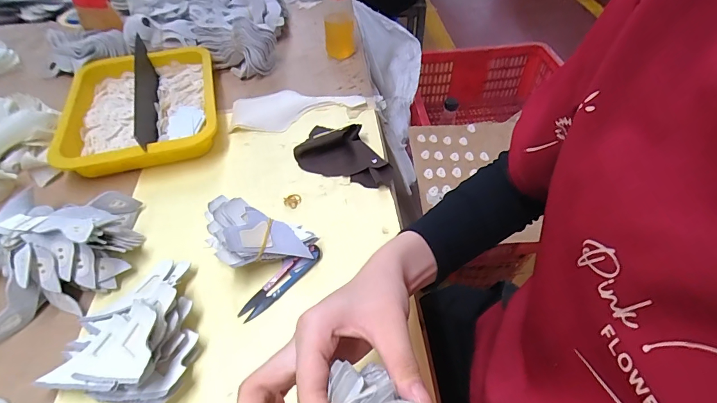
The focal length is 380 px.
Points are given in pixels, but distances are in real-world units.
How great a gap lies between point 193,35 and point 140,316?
52.2 cm

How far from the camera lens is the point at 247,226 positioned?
37.9 centimetres

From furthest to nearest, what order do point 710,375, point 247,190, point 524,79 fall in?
1. point 524,79
2. point 247,190
3. point 710,375

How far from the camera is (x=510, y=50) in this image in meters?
1.110

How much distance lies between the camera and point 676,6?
20.5 centimetres

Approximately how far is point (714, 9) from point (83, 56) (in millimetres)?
749

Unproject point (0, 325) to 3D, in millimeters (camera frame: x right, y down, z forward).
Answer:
(-322, 111, 346)

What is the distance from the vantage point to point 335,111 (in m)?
0.576

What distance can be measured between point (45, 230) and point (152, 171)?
0.486 ft

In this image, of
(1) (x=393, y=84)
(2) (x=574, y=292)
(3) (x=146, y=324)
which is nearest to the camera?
(2) (x=574, y=292)

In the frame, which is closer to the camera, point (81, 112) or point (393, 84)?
point (81, 112)

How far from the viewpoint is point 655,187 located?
20.6 cm

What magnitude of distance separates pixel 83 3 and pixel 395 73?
61.0 cm

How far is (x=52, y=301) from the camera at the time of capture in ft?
1.214

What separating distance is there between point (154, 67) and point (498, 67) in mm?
943

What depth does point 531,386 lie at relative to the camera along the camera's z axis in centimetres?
30.2

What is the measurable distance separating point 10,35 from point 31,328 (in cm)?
63.2

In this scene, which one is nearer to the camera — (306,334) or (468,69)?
(306,334)

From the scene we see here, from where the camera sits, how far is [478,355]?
439mm

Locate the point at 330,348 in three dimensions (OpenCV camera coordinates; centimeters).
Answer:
(-1.7, 8.8, 23.1)

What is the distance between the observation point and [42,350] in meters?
0.346

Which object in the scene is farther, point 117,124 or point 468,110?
point 468,110

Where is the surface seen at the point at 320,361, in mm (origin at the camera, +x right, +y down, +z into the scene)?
(-21, 92, 220)
